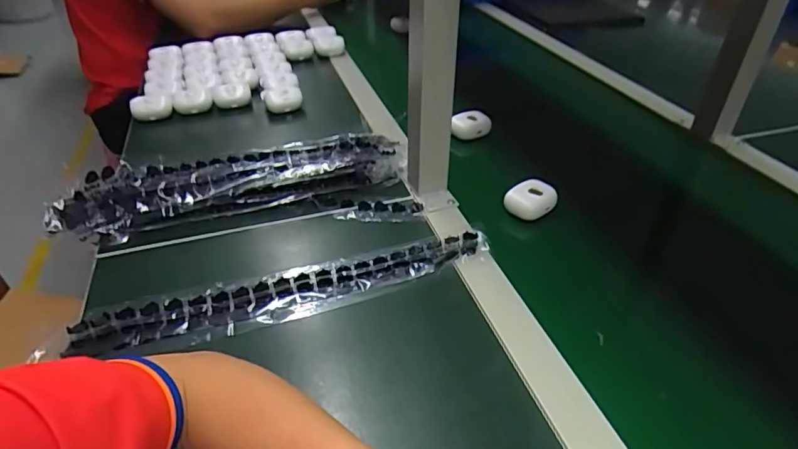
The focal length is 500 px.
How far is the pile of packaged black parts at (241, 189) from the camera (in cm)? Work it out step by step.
Opposite edges: (43, 221), (397, 141)
True size ≈ 43.0 cm
Size in the image = √((397 - 43)² + (221 - 141)²) = 363 px
Distance = focal length × true size / size in the image = 500 × 43.0 / 363 = 59.2 cm
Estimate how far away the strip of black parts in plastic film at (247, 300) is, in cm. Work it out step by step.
Opposite edges: (67, 335), (484, 249)
True size ≈ 40.2 cm
Size in the image = √((484 - 67)² + (335 - 249)²) = 426 px
Distance = focal length × true size / size in the image = 500 × 40.2 / 426 = 47.2 cm
